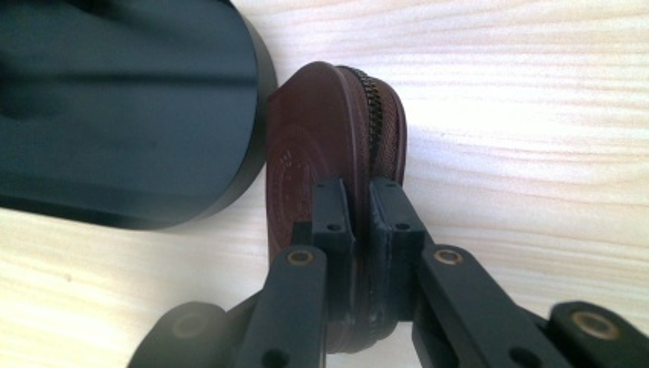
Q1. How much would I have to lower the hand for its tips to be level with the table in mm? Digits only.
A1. 79

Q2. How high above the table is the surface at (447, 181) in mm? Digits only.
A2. 0

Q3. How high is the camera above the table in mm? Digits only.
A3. 191

